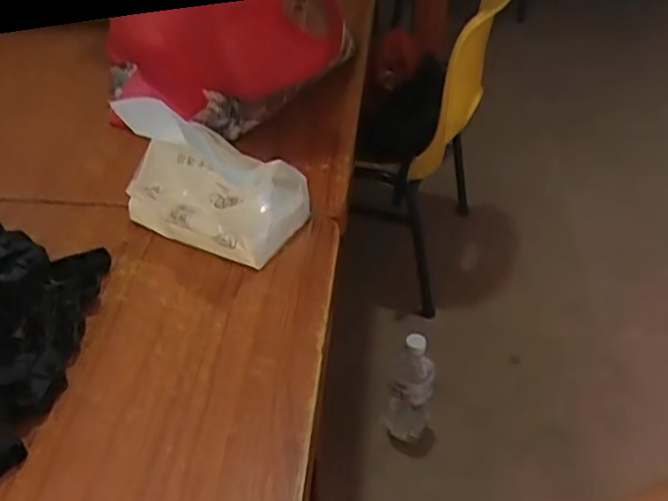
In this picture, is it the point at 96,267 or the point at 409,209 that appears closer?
the point at 96,267

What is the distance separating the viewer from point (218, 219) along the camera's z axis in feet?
1.646

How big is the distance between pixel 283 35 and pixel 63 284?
310 millimetres

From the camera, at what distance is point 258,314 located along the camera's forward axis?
491mm

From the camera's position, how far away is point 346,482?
107.2cm

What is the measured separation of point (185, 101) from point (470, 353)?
907 mm

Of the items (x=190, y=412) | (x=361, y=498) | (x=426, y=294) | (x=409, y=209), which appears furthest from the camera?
(x=426, y=294)

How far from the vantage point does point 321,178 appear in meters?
0.605

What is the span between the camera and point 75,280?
1.623 feet

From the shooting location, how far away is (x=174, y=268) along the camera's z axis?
0.521 meters

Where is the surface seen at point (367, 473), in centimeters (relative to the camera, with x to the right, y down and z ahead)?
(5.5, 36.5, 107.9)

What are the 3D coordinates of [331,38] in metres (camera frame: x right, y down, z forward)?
(-0.003, -0.223, 0.693)

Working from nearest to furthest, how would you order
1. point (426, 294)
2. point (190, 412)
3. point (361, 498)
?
point (190, 412), point (361, 498), point (426, 294)

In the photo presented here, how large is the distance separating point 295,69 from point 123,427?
0.408 metres

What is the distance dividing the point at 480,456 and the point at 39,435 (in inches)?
32.94

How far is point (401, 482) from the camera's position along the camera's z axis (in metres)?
1.080

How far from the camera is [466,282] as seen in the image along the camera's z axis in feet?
4.536

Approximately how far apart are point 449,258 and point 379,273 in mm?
167

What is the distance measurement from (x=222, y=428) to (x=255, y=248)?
0.511ft

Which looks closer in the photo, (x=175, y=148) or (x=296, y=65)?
(x=175, y=148)

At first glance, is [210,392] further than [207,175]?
No

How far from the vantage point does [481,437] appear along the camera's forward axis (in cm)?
109.1

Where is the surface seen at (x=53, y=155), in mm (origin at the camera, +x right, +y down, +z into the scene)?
(-271, -92, 637)
